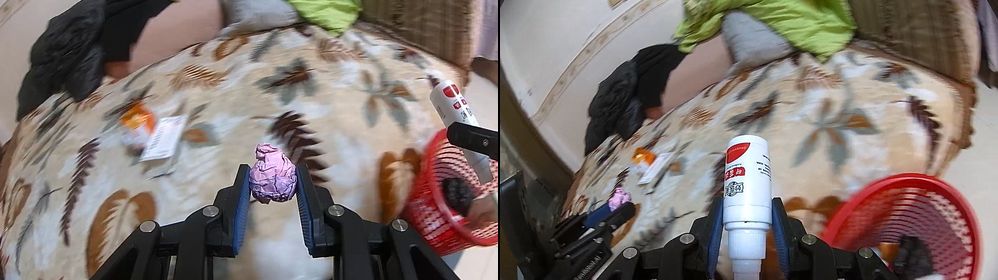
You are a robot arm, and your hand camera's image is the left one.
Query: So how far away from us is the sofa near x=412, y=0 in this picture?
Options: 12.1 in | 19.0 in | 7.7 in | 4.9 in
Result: 19.0 in
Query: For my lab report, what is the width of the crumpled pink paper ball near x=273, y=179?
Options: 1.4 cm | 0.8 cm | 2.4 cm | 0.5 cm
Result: 2.4 cm
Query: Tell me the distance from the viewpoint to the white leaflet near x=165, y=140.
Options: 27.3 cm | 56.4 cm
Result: 27.3 cm
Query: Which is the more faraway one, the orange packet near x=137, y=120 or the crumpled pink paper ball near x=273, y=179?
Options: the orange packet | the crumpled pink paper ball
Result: the orange packet
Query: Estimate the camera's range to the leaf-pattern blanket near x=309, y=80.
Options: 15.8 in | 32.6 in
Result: 15.8 in
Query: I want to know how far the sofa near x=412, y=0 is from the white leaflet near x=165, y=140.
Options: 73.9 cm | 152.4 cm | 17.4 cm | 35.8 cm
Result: 73.9 cm
